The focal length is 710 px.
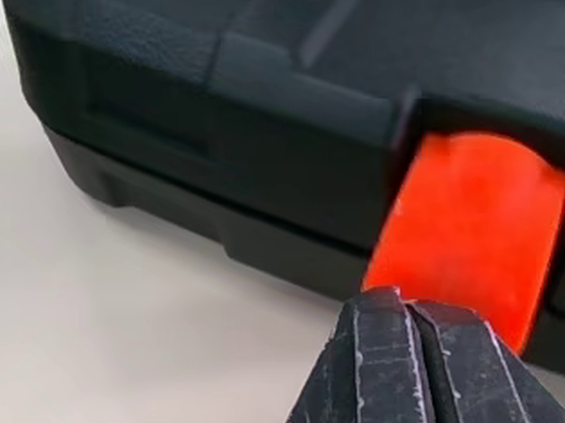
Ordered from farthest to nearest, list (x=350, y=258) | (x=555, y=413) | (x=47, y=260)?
1. (x=47, y=260)
2. (x=350, y=258)
3. (x=555, y=413)

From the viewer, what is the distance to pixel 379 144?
0.128 meters

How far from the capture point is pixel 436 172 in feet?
0.404

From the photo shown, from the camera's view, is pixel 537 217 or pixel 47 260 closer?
pixel 537 217

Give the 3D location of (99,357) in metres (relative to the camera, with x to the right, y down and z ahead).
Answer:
(-0.042, 0.034, 0.165)

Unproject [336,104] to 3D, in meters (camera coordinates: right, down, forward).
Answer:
(0.010, -0.019, 0.130)

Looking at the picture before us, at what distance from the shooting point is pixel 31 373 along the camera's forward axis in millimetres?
163

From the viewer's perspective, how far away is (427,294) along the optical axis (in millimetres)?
115

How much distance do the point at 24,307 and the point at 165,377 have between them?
0.041 meters

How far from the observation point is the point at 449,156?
0.124m

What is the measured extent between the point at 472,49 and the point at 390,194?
33mm

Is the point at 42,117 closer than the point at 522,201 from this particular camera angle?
No

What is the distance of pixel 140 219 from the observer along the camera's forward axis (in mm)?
194

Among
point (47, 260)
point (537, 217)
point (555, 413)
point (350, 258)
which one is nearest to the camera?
point (555, 413)

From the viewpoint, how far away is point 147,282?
0.179 meters

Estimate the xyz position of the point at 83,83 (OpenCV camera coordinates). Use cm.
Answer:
(-4.1, -2.6, 15.5)

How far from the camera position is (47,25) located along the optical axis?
15.0 centimetres

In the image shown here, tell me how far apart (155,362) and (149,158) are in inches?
1.82

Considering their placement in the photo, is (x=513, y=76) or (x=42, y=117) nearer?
(x=513, y=76)

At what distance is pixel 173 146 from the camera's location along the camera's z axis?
0.155 metres

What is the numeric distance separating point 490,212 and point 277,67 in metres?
0.048
